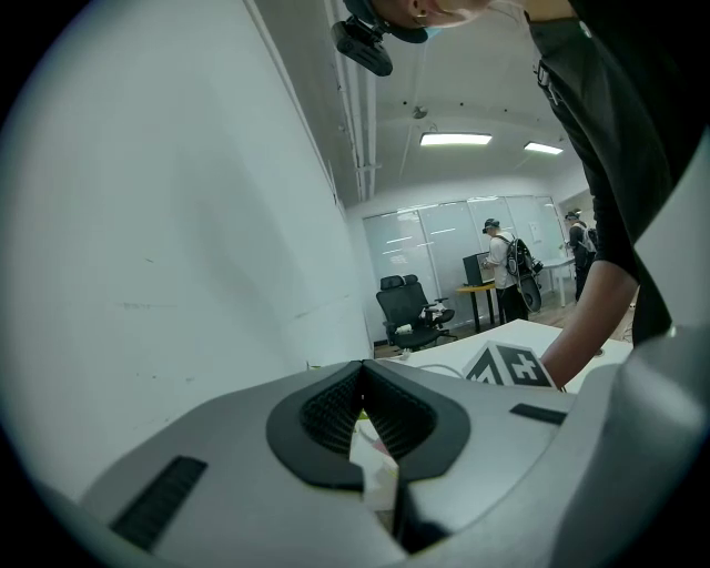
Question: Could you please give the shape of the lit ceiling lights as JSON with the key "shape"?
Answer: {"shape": "rectangular"}

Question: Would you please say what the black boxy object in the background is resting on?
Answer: A small yellow-topped table

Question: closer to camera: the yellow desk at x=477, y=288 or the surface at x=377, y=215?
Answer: yellow desk at x=477, y=288

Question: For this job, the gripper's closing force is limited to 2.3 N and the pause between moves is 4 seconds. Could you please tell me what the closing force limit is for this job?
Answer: 2.3 N

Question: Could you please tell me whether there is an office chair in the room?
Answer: Yes, there is an office chair in the room.

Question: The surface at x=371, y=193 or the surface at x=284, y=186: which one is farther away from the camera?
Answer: surface at x=371, y=193

